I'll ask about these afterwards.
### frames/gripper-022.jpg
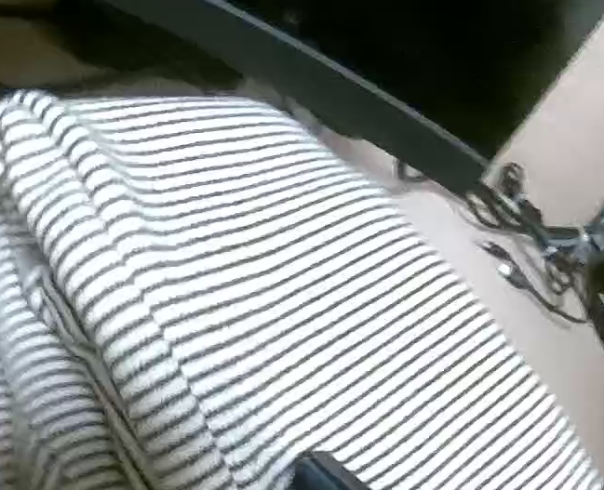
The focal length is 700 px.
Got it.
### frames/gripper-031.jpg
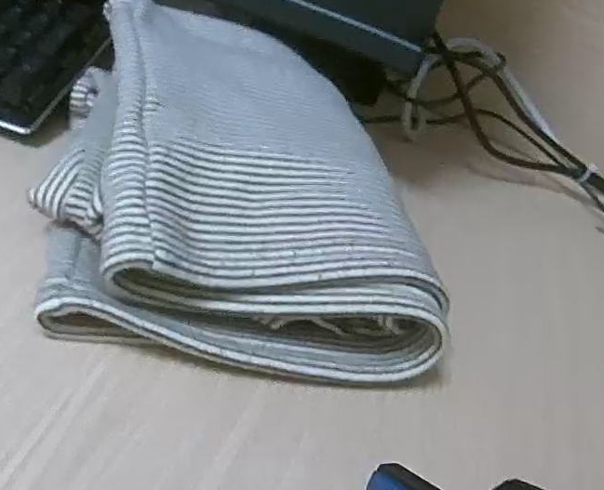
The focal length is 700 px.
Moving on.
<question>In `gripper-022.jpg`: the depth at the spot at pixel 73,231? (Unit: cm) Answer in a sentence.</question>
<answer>It's roughly 13.7 cm from the lens.</answer>
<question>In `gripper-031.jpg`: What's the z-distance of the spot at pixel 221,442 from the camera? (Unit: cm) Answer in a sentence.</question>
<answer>It's 23.4 cm away.</answer>
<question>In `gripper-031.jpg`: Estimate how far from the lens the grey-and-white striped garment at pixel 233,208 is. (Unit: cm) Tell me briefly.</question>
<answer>26.2 cm.</answer>
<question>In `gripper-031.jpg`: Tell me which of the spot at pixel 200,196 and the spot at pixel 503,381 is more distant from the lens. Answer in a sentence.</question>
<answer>It would be the spot at pixel 503,381.</answer>
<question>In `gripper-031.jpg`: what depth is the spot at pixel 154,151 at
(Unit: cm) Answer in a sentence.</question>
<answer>It's about 25.6 cm away.</answer>
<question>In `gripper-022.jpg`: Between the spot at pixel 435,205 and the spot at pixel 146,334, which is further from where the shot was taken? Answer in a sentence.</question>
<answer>It would be the spot at pixel 435,205.</answer>
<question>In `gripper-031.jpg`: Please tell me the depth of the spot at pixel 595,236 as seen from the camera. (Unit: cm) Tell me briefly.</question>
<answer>51.7 cm, roughly.</answer>
